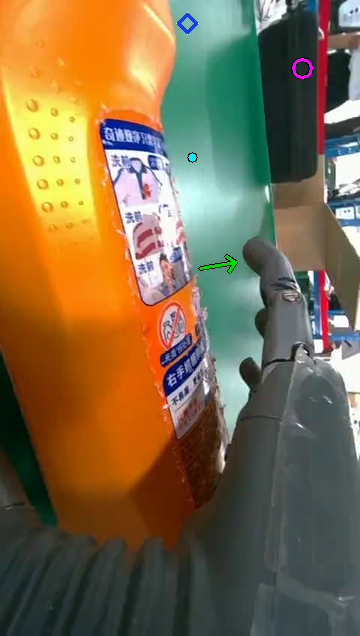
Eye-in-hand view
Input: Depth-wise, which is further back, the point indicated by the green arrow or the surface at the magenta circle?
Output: the surface at the magenta circle
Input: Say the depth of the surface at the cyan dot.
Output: about 293 mm
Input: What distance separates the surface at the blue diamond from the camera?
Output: about 277 mm
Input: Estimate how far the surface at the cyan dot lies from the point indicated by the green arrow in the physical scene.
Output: about 161 mm
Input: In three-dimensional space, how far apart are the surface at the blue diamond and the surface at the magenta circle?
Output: about 377 mm
